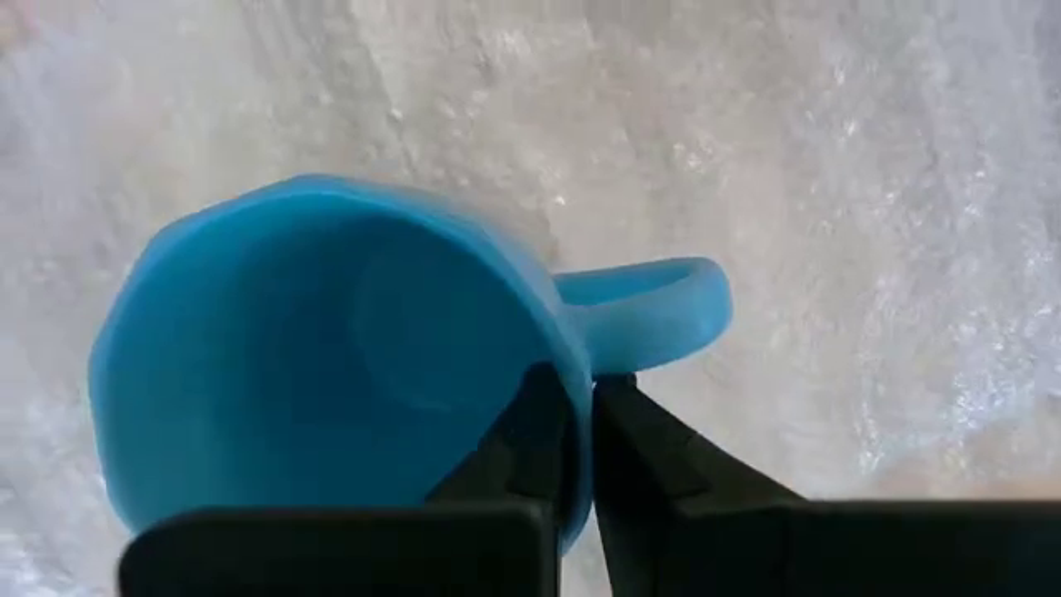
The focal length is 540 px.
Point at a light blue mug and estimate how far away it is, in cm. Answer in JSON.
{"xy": [334, 320], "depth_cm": 14.6}
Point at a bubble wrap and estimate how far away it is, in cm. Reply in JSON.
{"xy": [813, 140], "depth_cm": 23.1}
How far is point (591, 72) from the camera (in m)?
0.220
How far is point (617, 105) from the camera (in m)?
0.222
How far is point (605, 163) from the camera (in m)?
0.225
